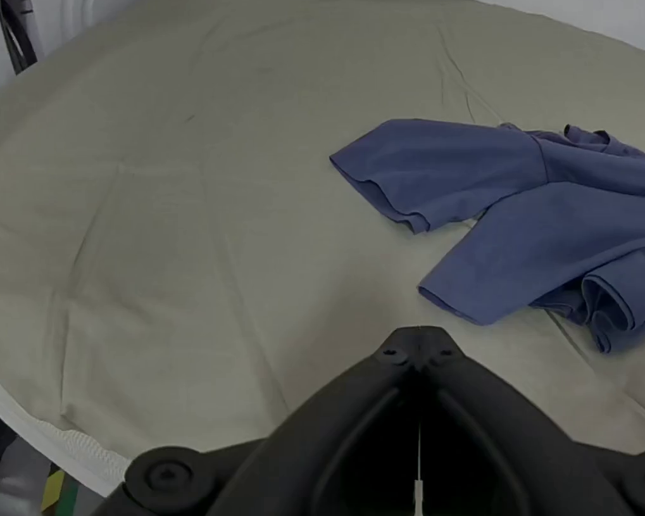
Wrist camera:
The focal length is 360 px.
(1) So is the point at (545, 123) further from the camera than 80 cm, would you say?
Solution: No
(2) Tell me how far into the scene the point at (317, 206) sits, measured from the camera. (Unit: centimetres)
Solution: 31.9 cm
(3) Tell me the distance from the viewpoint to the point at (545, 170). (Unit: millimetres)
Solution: 294 mm
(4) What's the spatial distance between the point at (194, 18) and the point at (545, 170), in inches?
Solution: 27.9 in
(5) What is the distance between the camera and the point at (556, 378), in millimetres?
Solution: 216 mm
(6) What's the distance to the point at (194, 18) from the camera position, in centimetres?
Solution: 60.8 cm
